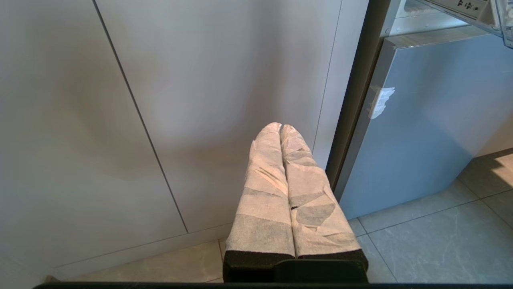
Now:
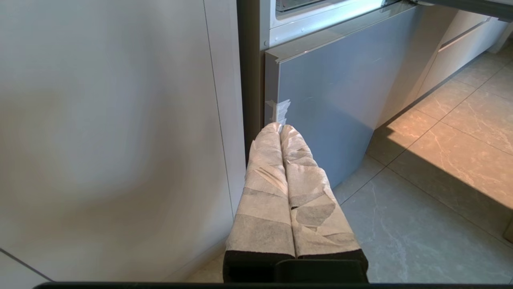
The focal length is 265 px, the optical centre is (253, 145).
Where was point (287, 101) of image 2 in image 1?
[392, 89]
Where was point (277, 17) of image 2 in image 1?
[405, 8]
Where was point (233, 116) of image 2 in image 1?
[336, 93]
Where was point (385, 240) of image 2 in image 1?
[456, 270]
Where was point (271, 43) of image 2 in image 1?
[391, 32]
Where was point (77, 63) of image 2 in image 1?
[242, 17]
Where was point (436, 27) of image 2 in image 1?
out of view
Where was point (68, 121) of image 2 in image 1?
[221, 59]
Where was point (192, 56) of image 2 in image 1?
[320, 30]
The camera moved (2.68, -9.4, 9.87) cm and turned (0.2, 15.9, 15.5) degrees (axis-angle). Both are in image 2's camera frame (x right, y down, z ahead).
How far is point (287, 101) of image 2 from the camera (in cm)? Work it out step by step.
Match in image 1: (392, 89)
Lens distortion: small
Without the rotation = (392, 89) rotated by (-0.2, -15.9, -15.5) degrees = (292, 72)
Parallax in y = 72 - 101 = -29 px
Pixels from centre = 72 - 145 = -73 px
Depth = (focal length · move down - pixels from centre · move ahead) / parallax = (265 · (-9.4) - (-73) · 9.87) / (-29) = (-2491 - (-720.51)) / (-29) = -1770.49 / (-29) = 61.1 cm
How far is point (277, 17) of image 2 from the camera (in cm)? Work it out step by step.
Match in image 1: (405, 8)
Lens distortion: small
Without the rotation = (405, 8) rotated by (-0.2, -15.9, -15.5) degrees = (283, -2)
Parallax in y = -2 - 17 = -19 px
Pixels from centre = -2 - 145 = -147 px
Depth = (focal length · move down - pixels from centre · move ahead) / parallax = (265 · (-9.4) - (-147) · 9.87) / (-19) = (-2491 - (-1450.89)) / (-19) = -1040.11 / (-19) = 54.7 cm
